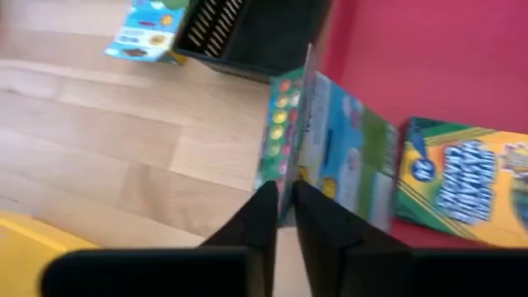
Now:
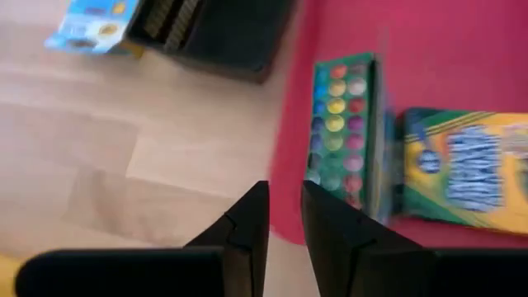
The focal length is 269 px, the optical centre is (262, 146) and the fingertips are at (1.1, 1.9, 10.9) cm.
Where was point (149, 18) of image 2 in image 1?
[195, 27]
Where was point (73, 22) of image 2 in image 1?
[128, 33]
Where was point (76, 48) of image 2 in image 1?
[129, 56]
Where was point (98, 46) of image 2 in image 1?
[148, 55]
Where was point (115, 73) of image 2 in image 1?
[162, 78]
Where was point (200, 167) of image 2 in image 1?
[234, 165]
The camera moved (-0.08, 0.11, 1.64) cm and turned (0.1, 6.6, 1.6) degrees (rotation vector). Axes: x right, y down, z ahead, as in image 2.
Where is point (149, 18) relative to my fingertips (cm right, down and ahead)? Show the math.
Match in image 1: (195, 27)
Lens distortion: small
Corrected for the turn = (195, 27) rotated by (-0.1, -6.6, -1.6) degrees = (158, 26)
Shift in x = 158 - 149 = 9 px, too small to triangulate
Depth by eye: about 21.0 cm
Right of the camera = (x - centre x) * depth / focal length = (149 - 262) * 21.0 / 269 = -8.8 cm
Down from the camera = (y - centre y) * depth / focal length = (18 - 146) * 21.0 / 269 = -10.0 cm
Offset = (right, down, depth) - fingertips = (-8.8, -10.0, 21.0) - (1.1, 1.9, 10.9) = (-9.9, -11.9, 10.1) cm
Would the fingertips close on that exact spot? no
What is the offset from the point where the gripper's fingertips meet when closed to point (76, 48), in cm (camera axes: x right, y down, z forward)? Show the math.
Match in image 1: (129, 56)
Lens distortion: small, but the parallax is too slight for a reliable depth
Depth by eye: about 23.5 cm
Right of the camera: about -16.5 cm
Down from the camera: about -8.7 cm
Offset = (right, down, depth) - fingertips = (-16.5, -8.7, 23.5) - (1.1, 1.9, 10.9) = (-17.6, -10.6, 12.6) cm
Would the fingertips close on that exact spot? no
